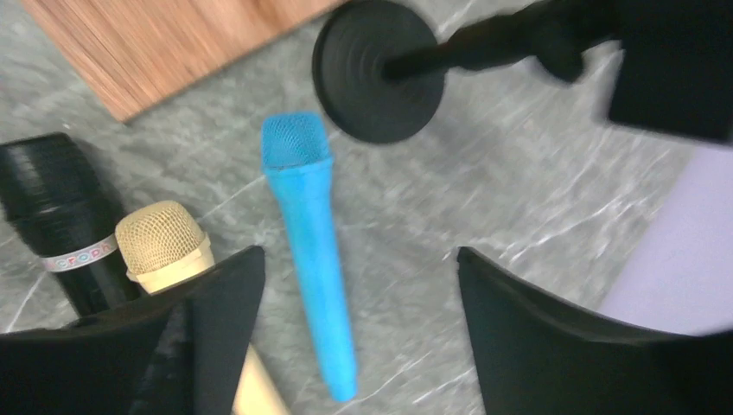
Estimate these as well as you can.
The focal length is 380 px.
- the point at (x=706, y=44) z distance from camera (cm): 9.8
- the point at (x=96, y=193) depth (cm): 21.2
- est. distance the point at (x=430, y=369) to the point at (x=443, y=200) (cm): 17.6
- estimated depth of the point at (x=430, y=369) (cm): 38.1
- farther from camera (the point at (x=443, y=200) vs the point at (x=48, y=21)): point at (x=443, y=200)
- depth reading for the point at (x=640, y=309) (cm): 48.1
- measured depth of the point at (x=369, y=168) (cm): 30.9
